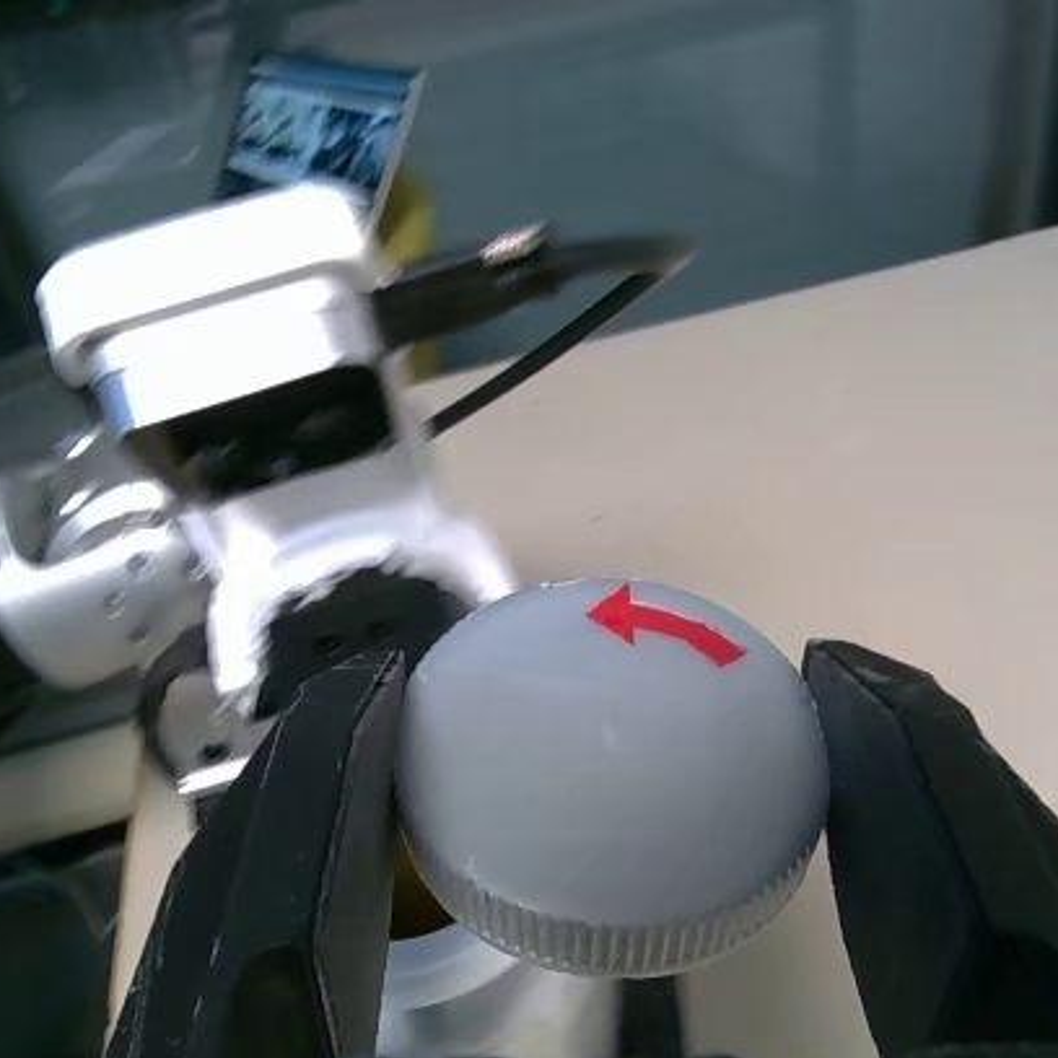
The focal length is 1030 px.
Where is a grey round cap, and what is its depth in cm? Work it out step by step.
Pixel: (613, 774)
Opposite edges: (400, 777), (825, 777)
Size in pixels = 825 - 400 = 425 px
Actual size ~ 4.7 cm
Distance from the camera = focal length * actual size / size in pixels = 1030 * 4.7 / 425 = 11.4 cm
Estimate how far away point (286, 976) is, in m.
0.077
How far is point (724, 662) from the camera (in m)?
0.118
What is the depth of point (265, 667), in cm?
21.5
